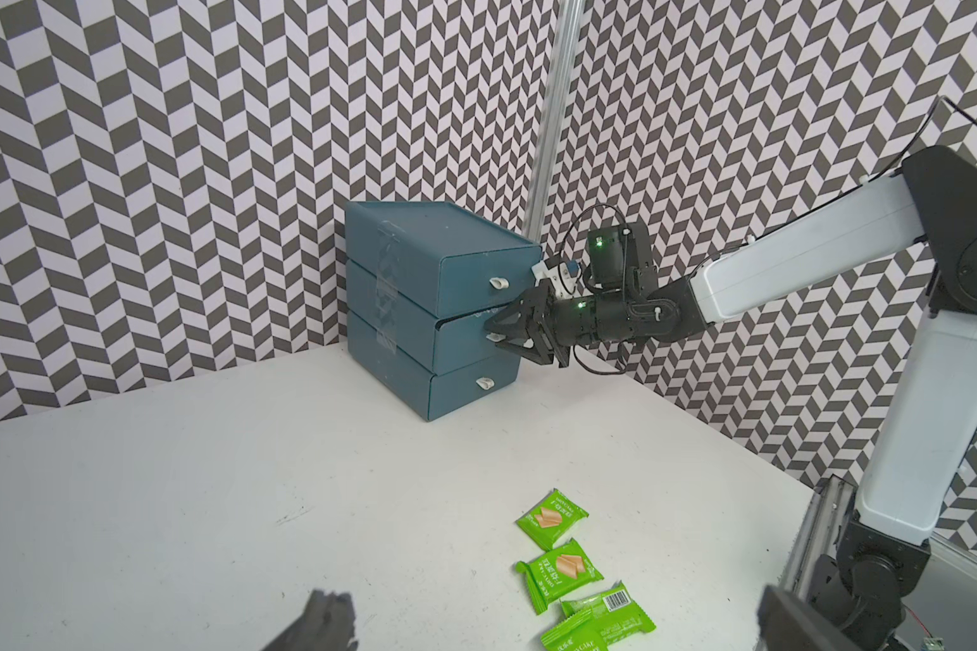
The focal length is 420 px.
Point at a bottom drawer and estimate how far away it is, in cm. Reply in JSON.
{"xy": [433, 393], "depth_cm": 57.4}
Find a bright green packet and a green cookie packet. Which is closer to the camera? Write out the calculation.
Bright green packet: pixel (559, 572), depth ≈ 43.5 cm
Green cookie packet: pixel (555, 514), depth ≈ 49.8 cm
Comparison: 43.5 < 49.8
Answer: bright green packet
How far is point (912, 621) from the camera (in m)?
0.493
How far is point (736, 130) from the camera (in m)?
0.682
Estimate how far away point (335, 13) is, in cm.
52.7
